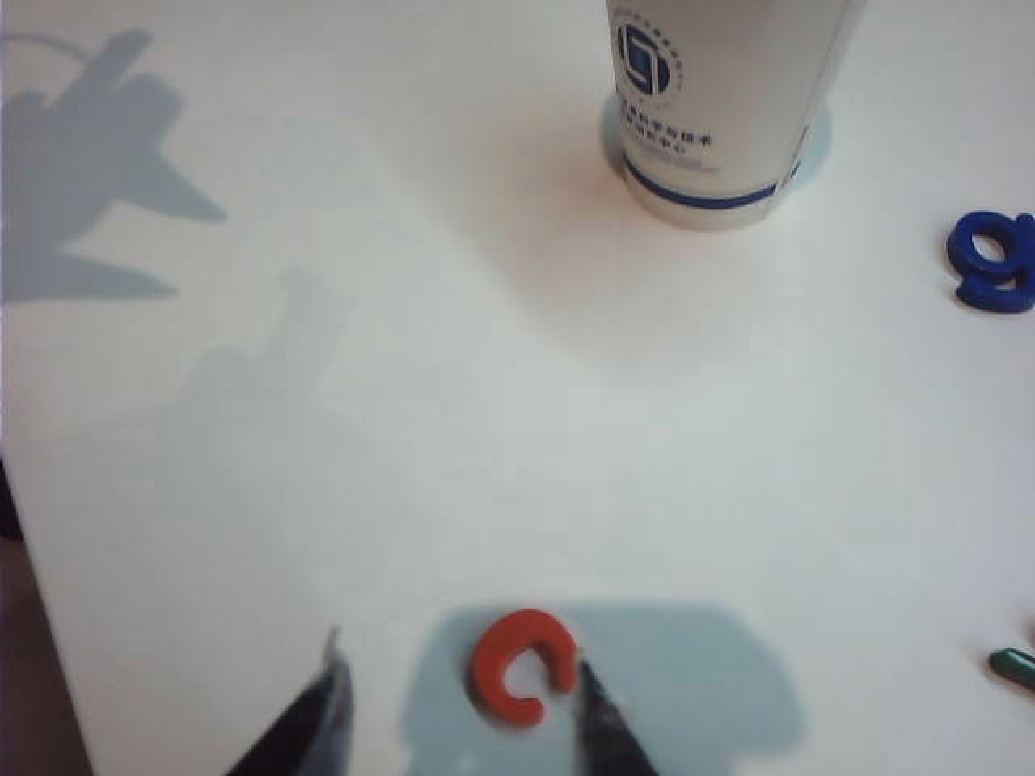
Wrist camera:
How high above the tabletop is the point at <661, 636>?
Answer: 0.0 cm
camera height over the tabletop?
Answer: 17.5 cm
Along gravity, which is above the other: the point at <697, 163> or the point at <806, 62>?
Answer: The point at <806, 62>
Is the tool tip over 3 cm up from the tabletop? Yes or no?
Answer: Yes
